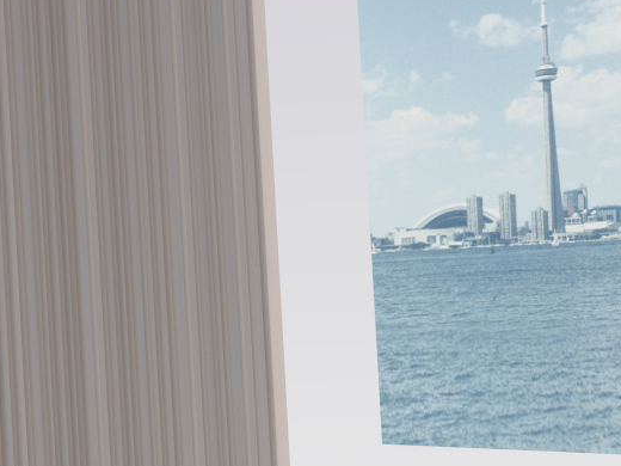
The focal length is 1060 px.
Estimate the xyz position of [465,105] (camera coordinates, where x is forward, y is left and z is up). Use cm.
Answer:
(3240, -458, 380)

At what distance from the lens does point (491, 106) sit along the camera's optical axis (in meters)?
32.1

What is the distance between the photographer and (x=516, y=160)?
104ft

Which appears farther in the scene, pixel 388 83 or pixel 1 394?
pixel 388 83

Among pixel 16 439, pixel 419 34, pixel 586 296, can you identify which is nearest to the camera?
pixel 16 439

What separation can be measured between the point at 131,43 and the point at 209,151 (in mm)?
290

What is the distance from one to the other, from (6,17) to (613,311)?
29.9 m

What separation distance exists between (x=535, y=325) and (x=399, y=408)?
4.97m

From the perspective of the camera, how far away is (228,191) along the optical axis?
235cm

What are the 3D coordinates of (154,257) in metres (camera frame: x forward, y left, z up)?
(2.29, 0.34, -0.05)

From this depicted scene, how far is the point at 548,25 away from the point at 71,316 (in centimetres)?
3059

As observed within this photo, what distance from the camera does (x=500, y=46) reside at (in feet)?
105

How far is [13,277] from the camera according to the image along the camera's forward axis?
2.28 metres

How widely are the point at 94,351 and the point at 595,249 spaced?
2977 centimetres

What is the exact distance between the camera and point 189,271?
2.30 m

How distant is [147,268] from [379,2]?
106 ft

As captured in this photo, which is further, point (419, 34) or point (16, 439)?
point (419, 34)

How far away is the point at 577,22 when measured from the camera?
31.0 meters

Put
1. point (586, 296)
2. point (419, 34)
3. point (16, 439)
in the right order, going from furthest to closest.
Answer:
point (419, 34), point (586, 296), point (16, 439)

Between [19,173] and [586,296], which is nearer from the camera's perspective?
[19,173]

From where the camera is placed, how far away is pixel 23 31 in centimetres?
228

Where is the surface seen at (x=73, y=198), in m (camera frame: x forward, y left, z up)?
(2.28, 0.52, 0.07)

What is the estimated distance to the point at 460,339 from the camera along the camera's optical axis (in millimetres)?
32472
